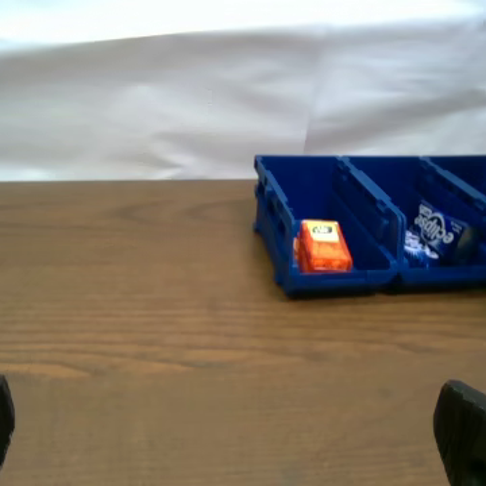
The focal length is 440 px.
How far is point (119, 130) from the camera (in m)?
0.563
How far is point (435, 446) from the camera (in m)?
0.282
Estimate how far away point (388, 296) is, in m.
0.416
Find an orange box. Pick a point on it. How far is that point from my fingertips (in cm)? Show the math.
Where the fingertips would meet: at (215, 406), depth ≈ 9.6 cm
Orange box: at (321, 251), depth ≈ 38.9 cm
Forward = object depth - fingertip depth = 38.9 - 9.6 = 29.3 cm
Right of the fingertips ≈ 9.5 cm
Down from the fingertips ≈ -2.9 cm
Straight-line distance = sqrt(forward^2 + right^2 + down^2) = sqrt(29.3^2 + 9.5^2 + (-2.9)^2) = 30.9 cm
